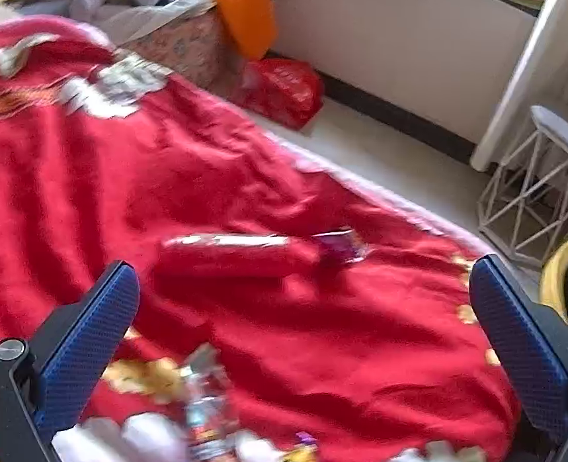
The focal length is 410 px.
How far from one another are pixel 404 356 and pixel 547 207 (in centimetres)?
142.5

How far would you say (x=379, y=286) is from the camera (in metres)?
0.310

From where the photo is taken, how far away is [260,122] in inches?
55.40

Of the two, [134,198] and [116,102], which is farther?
[116,102]

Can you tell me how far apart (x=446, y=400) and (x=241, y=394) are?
0.135 m

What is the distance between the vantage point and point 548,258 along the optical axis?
3.690 ft

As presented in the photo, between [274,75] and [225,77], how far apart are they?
0.209 meters

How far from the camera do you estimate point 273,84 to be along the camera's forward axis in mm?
1397

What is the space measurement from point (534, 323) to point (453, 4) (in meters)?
1.455

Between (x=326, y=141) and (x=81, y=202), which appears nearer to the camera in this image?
(x=81, y=202)

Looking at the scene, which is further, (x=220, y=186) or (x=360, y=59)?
(x=360, y=59)

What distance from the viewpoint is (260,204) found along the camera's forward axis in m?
0.353

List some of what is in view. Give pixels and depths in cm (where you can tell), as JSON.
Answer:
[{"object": "white wire stool", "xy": [544, 184]}, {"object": "crumpled clear bottle", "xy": [205, 415]}, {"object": "red bag", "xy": [286, 88], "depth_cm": 139.9}, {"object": "red tube-shaped packet", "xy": [233, 255], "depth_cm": 27.9}, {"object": "small purple wrapper", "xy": [339, 246], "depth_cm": 28.8}]

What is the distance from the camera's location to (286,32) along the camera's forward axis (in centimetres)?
155.6

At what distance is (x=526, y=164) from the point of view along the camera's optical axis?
3.580ft

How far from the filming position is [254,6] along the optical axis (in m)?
1.305

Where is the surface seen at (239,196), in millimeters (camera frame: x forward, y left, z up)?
(353, 39, 30)

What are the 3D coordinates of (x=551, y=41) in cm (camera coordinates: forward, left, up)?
(91.3, -79.3, 52.1)
